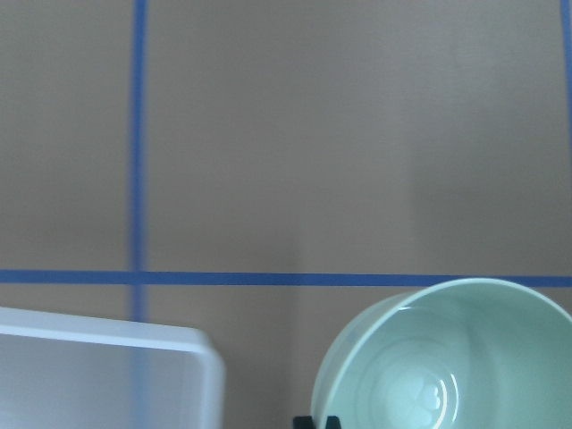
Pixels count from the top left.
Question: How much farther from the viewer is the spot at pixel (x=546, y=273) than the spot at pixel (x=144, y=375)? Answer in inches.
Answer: Approximately 2.6 inches.

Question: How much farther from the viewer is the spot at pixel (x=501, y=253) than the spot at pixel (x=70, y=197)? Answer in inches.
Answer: Approximately 2.3 inches.

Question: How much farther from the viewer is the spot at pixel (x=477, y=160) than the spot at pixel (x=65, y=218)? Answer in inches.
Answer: Approximately 2.5 inches.

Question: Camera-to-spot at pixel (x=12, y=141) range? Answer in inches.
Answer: Approximately 12.1 inches.

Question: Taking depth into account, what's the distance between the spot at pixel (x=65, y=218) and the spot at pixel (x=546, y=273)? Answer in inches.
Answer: Approximately 16.2 inches.

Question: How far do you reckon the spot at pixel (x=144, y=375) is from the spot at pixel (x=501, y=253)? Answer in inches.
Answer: Approximately 12.5 inches.

